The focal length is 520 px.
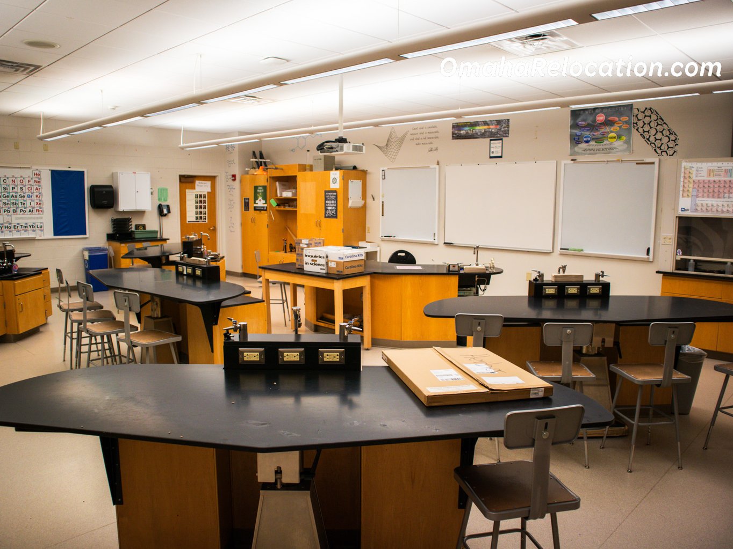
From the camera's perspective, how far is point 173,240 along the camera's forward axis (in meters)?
10.9

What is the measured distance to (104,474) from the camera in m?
3.29

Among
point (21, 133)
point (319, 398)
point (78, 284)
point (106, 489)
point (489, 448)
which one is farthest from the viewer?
point (21, 133)

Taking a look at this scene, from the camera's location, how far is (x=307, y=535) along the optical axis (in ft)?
6.55

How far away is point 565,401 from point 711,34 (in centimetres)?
363

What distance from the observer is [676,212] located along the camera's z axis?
587 cm

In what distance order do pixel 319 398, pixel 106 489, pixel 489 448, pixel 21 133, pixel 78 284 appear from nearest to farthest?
pixel 319 398, pixel 106 489, pixel 489 448, pixel 78 284, pixel 21 133

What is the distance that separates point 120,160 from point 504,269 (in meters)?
7.44

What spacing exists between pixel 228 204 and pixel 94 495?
906 cm

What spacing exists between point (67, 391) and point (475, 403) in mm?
1741

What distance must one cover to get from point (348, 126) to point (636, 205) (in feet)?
12.7

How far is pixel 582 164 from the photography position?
6.87 meters

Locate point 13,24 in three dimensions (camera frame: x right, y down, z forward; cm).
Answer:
(-274, -194, 398)

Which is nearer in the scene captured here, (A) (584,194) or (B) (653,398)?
(B) (653,398)

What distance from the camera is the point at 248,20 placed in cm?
384

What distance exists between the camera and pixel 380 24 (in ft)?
12.8

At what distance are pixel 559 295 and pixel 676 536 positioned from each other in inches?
82.6

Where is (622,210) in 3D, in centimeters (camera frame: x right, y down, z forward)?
(324, -82, 660)

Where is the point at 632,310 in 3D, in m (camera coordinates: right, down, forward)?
(2.02, 0.28, 3.94)

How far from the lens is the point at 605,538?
268 cm

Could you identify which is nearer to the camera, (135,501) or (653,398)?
(135,501)

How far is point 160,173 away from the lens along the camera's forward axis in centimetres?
1046

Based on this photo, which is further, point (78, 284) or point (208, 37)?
point (78, 284)
